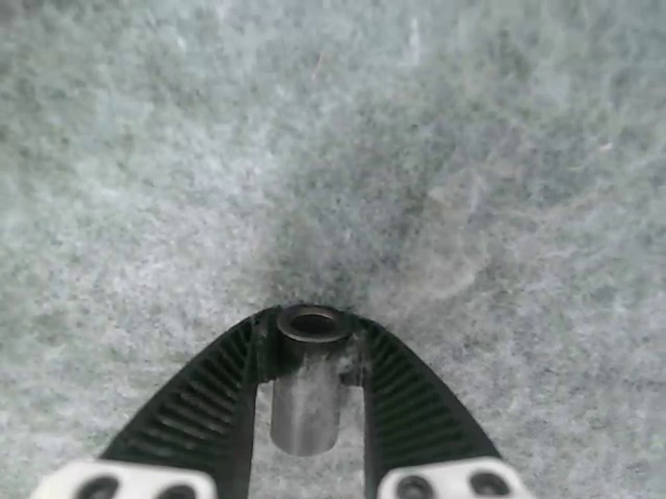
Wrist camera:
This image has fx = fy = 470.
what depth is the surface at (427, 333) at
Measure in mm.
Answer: 123 mm
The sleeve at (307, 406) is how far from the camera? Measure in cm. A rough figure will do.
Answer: 11 cm
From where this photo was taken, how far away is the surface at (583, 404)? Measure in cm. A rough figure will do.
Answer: 13 cm
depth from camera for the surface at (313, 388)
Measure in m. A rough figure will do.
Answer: 0.11 m
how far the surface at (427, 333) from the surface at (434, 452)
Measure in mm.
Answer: 43 mm
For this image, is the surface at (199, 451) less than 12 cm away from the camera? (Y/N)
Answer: Y
